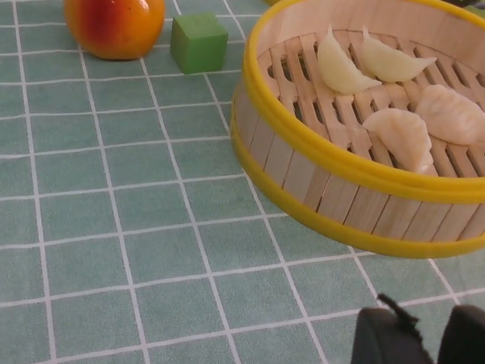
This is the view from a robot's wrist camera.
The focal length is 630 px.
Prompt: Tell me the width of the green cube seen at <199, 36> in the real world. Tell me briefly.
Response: The green cube seen at <199, 36> is roughly 4.6 centimetres across.

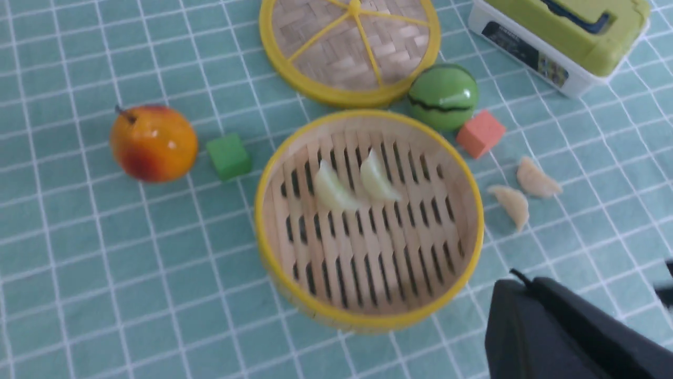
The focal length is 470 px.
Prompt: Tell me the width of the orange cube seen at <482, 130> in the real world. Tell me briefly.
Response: The orange cube seen at <482, 130> is roughly 4.5 centimetres across.

